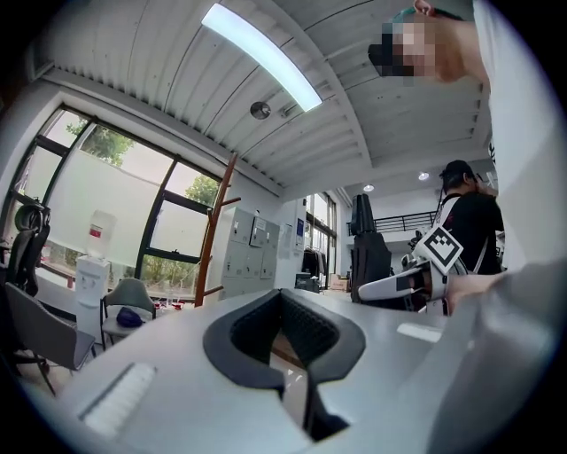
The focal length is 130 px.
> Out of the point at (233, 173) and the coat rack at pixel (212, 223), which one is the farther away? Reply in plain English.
the point at (233, 173)
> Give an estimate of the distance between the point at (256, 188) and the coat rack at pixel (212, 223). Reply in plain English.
Straight line: 2.25 m.
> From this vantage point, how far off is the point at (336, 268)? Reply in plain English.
The depth is 6.20 m.
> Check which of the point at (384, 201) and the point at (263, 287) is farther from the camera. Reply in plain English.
The point at (384, 201) sits farther back.
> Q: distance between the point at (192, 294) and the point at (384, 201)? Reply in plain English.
I get 8.75 m.
